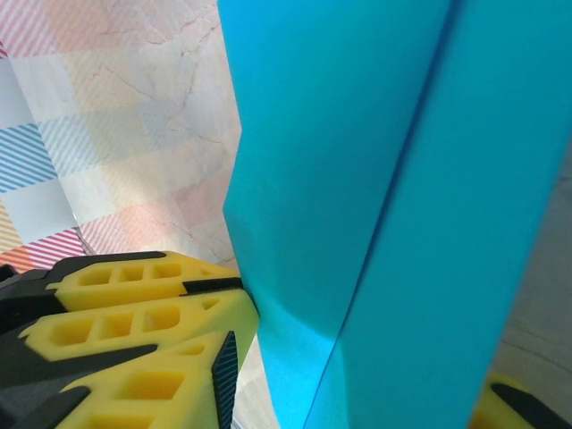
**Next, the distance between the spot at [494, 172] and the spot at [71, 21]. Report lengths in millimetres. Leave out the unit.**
231

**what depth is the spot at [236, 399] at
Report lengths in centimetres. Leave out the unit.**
23.1

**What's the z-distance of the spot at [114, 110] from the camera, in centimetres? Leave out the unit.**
19.6

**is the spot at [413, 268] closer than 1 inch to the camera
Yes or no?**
no

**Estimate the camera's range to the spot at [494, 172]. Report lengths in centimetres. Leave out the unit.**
5.2

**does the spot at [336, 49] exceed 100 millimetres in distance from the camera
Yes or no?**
no

